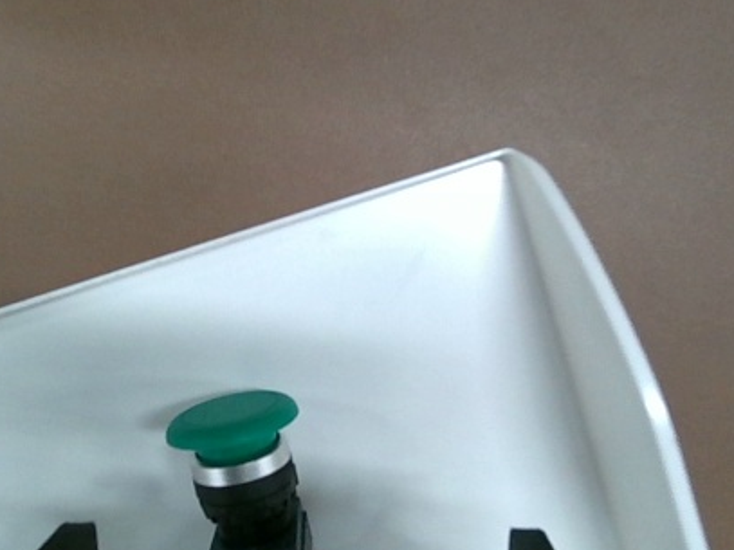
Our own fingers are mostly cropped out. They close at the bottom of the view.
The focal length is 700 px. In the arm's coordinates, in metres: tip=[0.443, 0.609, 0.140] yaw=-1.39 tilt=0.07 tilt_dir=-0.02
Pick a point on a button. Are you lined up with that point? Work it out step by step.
Button: pixel (249, 523)
Going straight down, the gripper lands at: (320, 450)
Error right in the image ≈ -0.021 m
Error up in the image ≈ -0.013 m
Image right, in the arm's axes = (cos(yaw), sin(yaw)) = (cos(-1.39), sin(-1.39)) = (0.180, -0.984)
Image up, in the arm's axes = (-sin(yaw), cos(yaw)) = (0.984, 0.180)
Move = error right × image right + error up × image up = -0.021 × (0.180, -0.984) + (-0.013) × (0.984, 0.180) = (-0.017, 0.018) m
Goal = tip + move = (0.443, 0.609) + (-0.017, 0.018) = (0.426, 0.627) m
Distance to move = √((-0.017)² + 0.018²) = 0.025 m
Lined up (within 0.02 m)? 0.025 ≥ 0.02, so no
